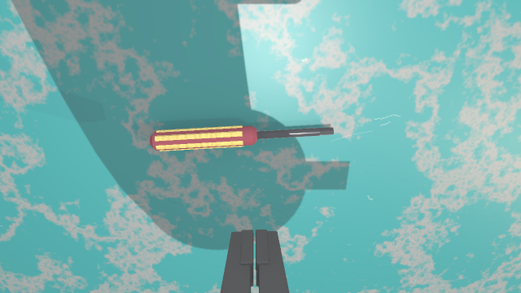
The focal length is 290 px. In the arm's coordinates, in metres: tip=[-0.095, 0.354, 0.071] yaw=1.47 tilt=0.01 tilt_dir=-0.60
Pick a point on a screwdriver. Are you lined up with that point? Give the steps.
Screwdriver: at (223, 137)
Going straight down, the gripper lands at: (254, 160)
Gap right in the picture ~ -0.022 m
Gap up in the picture ~ 0.025 m
Picture right, in the arm's axes = (cos(yaw), sin(yaw)) = (cos(1.47), sin(1.47)) = (0.101, 0.995)
Picture up, in the arm's axes = (-sin(yaw), cos(yaw)) = (-0.995, 0.101)
Move = gap right * picture right + gap up * picture up = -0.022 * (0.101, 0.995) + 0.025 * (-0.995, 0.101) = (-0.027, -0.019) m
Goal = tip + move = (-0.095, 0.354) + (-0.027, -0.019) = (-0.122, 0.335) m
Distance to move = sqrt((-0.027)**2 + (-0.019)**2) = 0.033 m
Lined up (within 0.02 m)? 0.033 >= 0.02, so no
